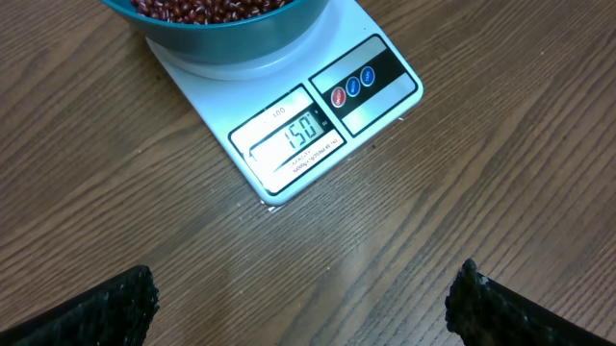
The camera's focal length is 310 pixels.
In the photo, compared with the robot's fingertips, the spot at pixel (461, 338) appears lower.
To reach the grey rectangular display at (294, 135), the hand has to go left.
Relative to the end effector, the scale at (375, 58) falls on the right.
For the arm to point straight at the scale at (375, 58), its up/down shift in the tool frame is 47 mm up.
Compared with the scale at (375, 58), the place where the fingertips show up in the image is lower.
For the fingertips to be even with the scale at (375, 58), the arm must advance 184 mm.
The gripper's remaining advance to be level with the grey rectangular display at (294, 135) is 145 mm.
